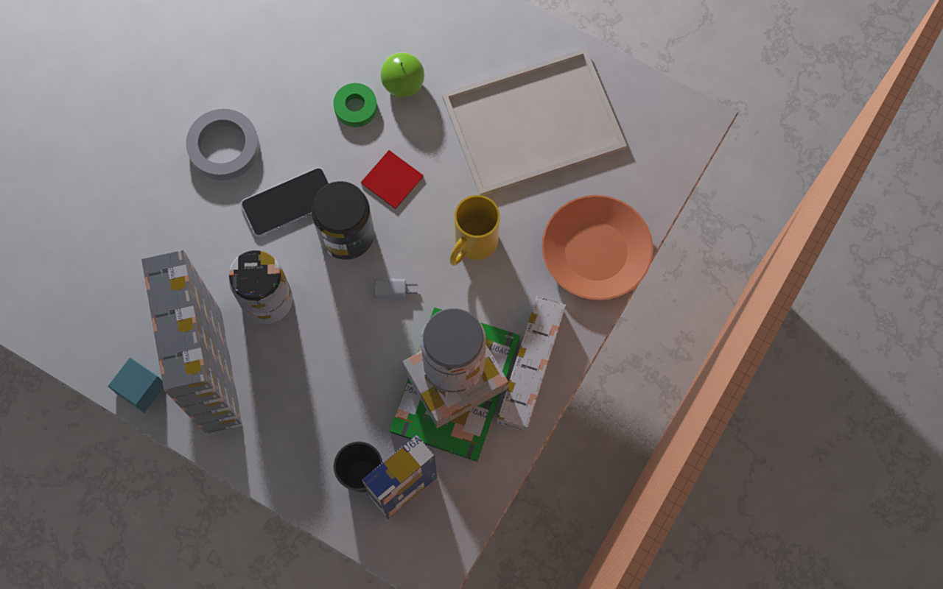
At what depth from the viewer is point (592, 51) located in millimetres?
2182

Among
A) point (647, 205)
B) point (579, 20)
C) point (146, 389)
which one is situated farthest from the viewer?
point (579, 20)

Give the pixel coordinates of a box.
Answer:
(531, 364)

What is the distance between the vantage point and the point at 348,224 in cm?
195.5

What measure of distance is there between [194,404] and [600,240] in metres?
0.684

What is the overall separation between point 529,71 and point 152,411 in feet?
2.652

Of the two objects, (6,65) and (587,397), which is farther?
(587,397)

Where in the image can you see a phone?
(284,202)

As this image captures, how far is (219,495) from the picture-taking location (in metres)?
2.580

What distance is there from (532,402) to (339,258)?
0.379 m

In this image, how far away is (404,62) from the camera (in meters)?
2.102

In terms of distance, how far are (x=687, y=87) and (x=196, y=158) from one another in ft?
2.636

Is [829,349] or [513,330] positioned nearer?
[513,330]

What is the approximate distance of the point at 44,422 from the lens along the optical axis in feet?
8.602

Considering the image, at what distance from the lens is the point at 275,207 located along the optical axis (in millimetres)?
2089

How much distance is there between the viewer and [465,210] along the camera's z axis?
6.676 feet

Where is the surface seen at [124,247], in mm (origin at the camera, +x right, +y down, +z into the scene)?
(-545, -75, 2077)

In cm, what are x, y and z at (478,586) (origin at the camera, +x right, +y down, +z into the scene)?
(1.3, 56.0, 253.1)

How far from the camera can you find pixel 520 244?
208.2 centimetres
